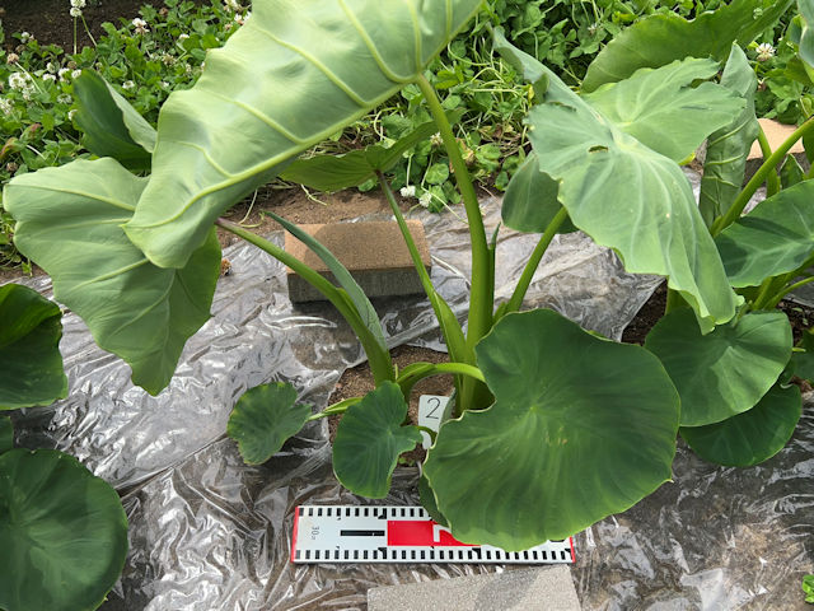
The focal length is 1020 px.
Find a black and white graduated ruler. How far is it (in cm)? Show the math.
Location: (398, 539)
Endpoints: (294, 528), (574, 556)
Apparent size = √((574 − 294)² + (556 − 528)²) = 281 px
Actual size ≈ 31.0 cm
Distance from the camera = focal length × actual size / apparent size = 1020 × 31.0 / 281 = 112.5 cm
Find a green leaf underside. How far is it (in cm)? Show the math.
Location: (631, 197)
Endpoints: (542, 68), (730, 317)
Apparent size = √((730 − 542)² + (317 − 68)²) = 312 px
Actual size ≈ 27.1 cm
Distance from the camera = focal length × actual size / apparent size = 1020 × 27.1 / 312 = 88.6 cm
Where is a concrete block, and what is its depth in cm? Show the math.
Location: (361, 257)
Endpoints: (286, 269), (429, 255)
Apparent size = √((429 − 286)² + (269 − 255)²) = 144 px
Actual size ≈ 18.8 cm
Distance from the camera = focal length × actual size / apparent size = 1020 × 18.8 / 144 = 133.2 cm
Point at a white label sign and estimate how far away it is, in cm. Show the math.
Location: (433, 414)
Endpoints: (424, 448), (436, 395)
Apparent size = √((436 − 424)² + (448 − 395)²) = 54 px
Actual size ≈ 6.6 cm
Distance from the camera = focal length × actual size / apparent size = 1020 × 6.6 / 54 = 124.7 cm
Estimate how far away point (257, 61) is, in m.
0.85
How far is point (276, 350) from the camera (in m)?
1.31
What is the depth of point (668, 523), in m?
1.14
